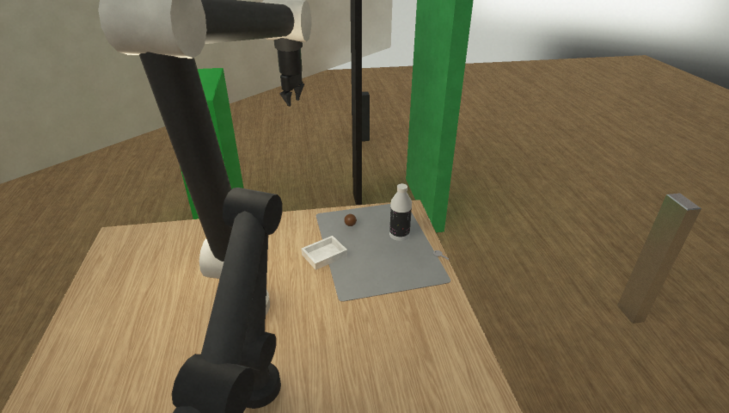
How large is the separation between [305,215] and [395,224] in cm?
32.1

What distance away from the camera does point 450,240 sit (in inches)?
107.66

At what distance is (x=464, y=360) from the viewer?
1.024 metres

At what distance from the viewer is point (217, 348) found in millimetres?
619

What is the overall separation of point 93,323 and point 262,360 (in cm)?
53.6

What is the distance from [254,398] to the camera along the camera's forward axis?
906 millimetres

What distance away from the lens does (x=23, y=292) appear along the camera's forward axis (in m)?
2.363

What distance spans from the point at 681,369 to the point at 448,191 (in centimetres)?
137.1

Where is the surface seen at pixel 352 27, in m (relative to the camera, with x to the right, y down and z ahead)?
(-0.063, -0.977, 2.463)

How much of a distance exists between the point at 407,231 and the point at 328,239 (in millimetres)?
241

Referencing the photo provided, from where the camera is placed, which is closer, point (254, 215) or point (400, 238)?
point (254, 215)

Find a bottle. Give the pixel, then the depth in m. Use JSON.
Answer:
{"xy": [401, 214], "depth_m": 1.328}

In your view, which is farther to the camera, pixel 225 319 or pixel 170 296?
pixel 170 296

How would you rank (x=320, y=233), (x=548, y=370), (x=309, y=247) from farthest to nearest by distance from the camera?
(x=548, y=370) > (x=320, y=233) > (x=309, y=247)

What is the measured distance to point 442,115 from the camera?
2376 millimetres

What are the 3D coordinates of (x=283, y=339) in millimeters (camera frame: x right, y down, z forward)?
(-193, 315, 1071)

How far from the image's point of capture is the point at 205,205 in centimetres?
89.6

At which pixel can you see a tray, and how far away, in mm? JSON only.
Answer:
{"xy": [324, 252], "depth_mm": 1330}

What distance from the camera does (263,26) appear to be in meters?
0.996
